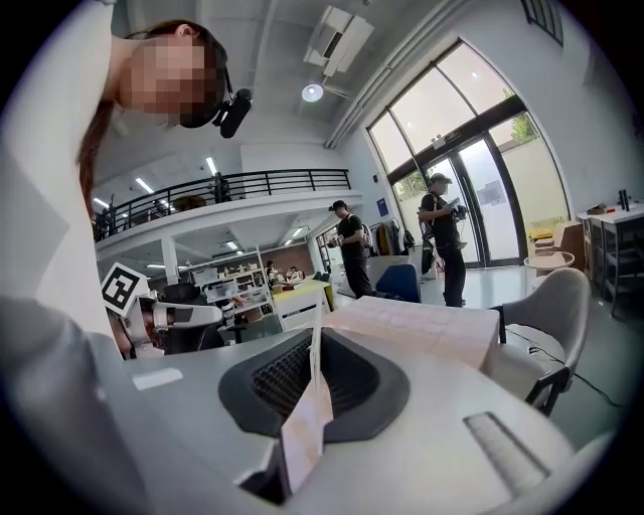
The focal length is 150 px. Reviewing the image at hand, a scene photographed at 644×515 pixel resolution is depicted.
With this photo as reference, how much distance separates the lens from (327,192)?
4046 mm

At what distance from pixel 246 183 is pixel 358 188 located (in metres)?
3.33

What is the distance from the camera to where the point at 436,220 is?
4.719 feet

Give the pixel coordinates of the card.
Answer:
(308, 423)

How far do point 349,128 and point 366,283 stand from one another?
4.60 meters

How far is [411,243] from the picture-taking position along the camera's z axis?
3108 millimetres

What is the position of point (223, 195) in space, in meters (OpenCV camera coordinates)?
(-2.504, -1.510, 3.407)

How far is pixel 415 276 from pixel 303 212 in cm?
357.4

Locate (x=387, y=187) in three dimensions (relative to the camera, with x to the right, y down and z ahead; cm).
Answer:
(179.6, -177.3, 367.5)

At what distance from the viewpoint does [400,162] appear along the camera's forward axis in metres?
3.29

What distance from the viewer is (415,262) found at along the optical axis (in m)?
3.13

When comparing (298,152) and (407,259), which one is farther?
(298,152)

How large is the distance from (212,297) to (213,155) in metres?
4.44

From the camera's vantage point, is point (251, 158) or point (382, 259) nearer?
point (382, 259)

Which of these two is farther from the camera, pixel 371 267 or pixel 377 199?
pixel 377 199

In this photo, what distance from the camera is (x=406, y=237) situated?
3.15 m

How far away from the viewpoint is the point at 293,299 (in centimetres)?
101.0

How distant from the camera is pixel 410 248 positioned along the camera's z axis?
319.4cm
